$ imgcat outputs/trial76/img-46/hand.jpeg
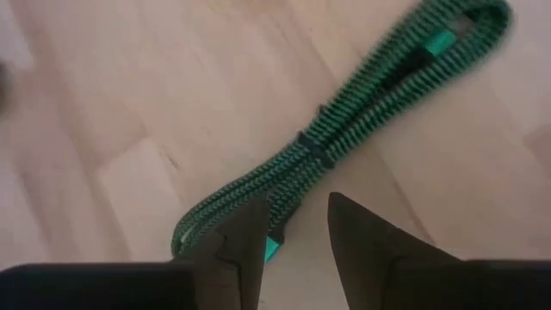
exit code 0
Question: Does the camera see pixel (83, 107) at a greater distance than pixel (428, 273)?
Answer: Yes.

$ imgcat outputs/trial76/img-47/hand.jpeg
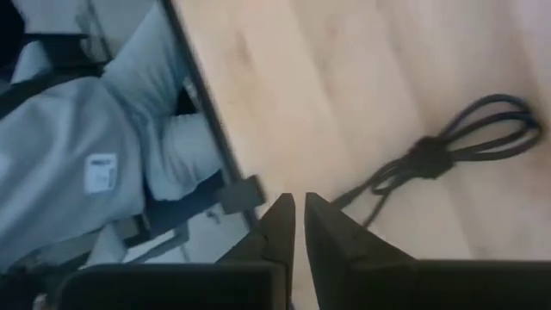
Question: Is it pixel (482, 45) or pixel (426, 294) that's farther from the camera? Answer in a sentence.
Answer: It would be pixel (482, 45).

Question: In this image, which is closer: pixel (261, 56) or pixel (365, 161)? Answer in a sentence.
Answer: Pixel (365, 161) is closest.

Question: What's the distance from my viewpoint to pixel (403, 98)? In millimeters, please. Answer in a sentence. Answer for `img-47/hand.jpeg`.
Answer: It's 152 mm away.

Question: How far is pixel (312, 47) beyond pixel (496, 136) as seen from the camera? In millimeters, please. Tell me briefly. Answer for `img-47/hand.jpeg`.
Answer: Something like 48 mm.

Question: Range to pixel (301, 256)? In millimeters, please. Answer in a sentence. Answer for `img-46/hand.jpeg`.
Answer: It's about 126 mm away.

